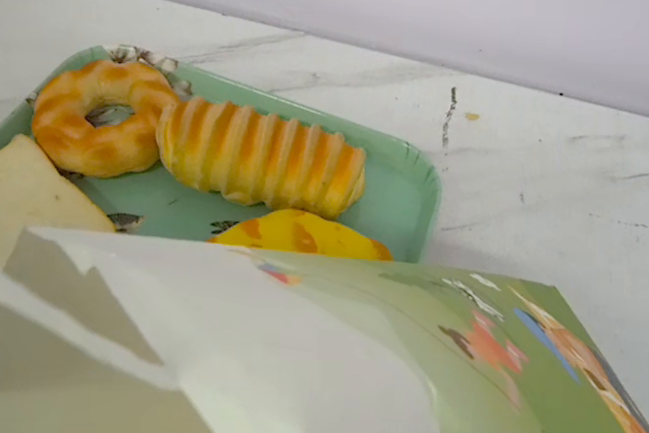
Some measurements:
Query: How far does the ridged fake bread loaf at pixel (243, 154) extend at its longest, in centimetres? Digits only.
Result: 14.2
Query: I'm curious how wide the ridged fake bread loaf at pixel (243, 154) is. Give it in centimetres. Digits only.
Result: 5.9
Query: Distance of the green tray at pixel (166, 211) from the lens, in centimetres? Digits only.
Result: 44.9
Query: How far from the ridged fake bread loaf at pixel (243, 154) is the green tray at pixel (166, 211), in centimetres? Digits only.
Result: 6.8
